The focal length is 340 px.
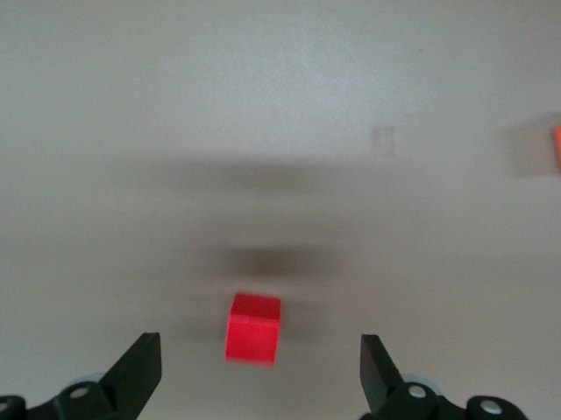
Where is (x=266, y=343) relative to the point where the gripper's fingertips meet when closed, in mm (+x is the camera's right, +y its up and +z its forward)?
(-5, -57, 146)

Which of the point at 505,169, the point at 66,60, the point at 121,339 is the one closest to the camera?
the point at 66,60

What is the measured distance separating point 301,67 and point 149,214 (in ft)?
0.658

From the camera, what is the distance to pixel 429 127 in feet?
1.030

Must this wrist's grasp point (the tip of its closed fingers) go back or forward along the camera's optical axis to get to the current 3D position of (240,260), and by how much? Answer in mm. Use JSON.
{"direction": "forward", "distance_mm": 182}

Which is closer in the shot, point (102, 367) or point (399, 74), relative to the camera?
point (399, 74)

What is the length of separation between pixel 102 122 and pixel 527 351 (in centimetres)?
50.4

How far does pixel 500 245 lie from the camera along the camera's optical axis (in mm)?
344

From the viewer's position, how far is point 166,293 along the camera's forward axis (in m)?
0.355

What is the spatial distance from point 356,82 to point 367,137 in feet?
0.165

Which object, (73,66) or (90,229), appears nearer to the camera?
(73,66)

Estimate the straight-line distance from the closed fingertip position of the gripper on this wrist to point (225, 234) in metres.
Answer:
0.186

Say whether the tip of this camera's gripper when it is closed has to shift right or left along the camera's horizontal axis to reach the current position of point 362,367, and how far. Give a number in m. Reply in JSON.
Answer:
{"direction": "right", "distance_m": 0.044}

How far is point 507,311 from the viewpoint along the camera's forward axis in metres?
0.364

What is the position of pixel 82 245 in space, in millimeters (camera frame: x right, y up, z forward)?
(-203, -32, 341)

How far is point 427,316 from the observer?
1.196 feet

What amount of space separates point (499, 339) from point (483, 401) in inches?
13.36

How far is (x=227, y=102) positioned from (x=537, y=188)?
0.310 metres

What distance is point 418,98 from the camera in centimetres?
30.7

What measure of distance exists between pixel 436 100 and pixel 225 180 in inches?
8.19

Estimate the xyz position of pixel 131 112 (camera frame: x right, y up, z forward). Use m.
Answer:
(-0.139, 0.093, 0.309)

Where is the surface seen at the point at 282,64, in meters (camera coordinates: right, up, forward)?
(0.000, 0.132, 0.299)

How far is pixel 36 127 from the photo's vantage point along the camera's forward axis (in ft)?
1.022

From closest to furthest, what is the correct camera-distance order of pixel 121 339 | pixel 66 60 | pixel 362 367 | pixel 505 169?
pixel 362 367 < pixel 66 60 < pixel 505 169 < pixel 121 339

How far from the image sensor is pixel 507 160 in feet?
1.058

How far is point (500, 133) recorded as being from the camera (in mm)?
316

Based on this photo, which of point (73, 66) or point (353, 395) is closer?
point (73, 66)
